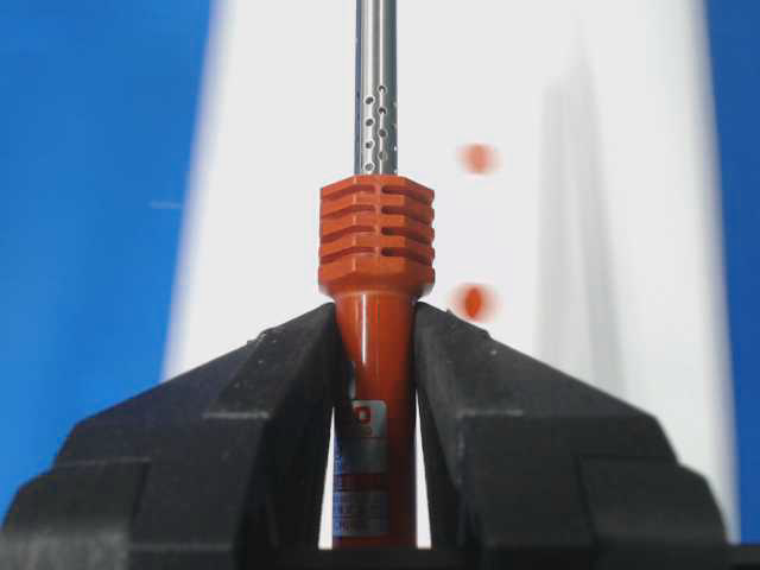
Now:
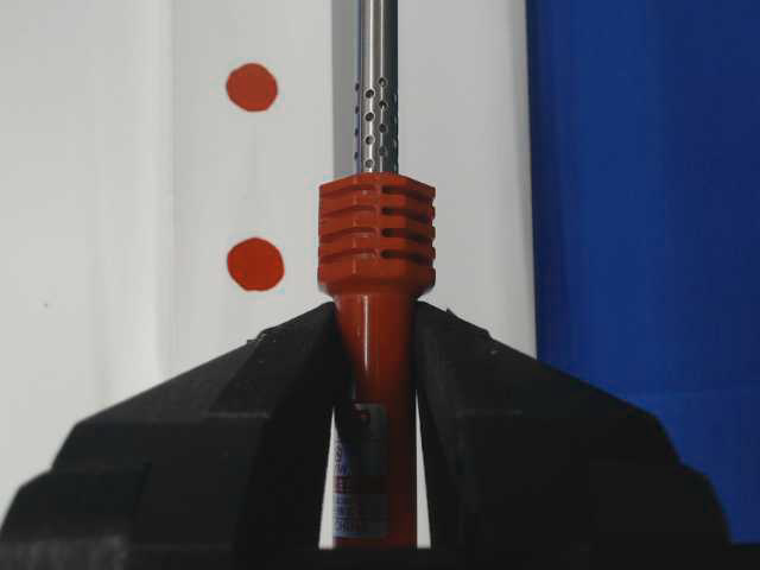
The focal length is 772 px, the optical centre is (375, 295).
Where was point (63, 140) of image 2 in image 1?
hidden
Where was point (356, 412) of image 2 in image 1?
moved
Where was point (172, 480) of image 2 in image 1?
on the gripper
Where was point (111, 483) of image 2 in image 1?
on the gripper
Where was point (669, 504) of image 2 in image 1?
on the gripper
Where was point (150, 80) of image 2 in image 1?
hidden
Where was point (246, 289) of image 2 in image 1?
hidden
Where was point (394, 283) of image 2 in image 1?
moved
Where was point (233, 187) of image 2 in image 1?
hidden
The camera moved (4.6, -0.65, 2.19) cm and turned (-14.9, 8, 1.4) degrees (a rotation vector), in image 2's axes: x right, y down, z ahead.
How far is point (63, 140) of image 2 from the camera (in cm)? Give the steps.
Same point in image 1: hidden, so can't triangulate
Depth by eye ≈ 26.8 cm
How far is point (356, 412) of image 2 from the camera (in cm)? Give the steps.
Same point in image 1: it moved, so can't triangulate
Depth by eye ≈ 14.7 cm
